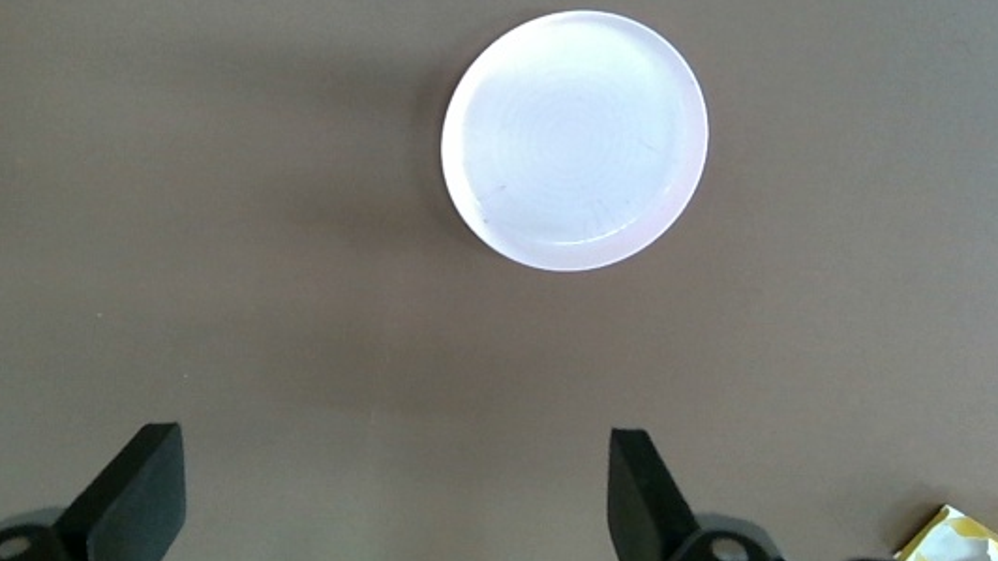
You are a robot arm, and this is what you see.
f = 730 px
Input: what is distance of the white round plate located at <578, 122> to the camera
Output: 0.506 m.
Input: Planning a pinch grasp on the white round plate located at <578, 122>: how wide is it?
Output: 0.184 m.
